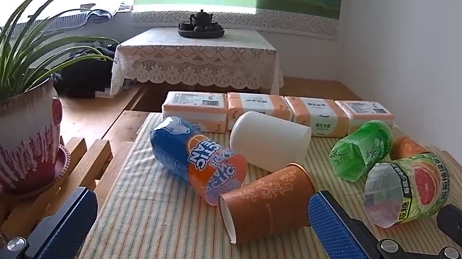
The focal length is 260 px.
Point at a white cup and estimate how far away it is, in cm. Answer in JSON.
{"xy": [269, 141], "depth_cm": 32.0}
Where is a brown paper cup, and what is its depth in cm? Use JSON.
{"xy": [269, 201], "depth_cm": 22.2}
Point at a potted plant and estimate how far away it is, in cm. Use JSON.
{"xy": [10, 137], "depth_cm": 23.7}
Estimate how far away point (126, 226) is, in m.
0.254
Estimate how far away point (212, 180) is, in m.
0.261
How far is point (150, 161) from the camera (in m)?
0.365
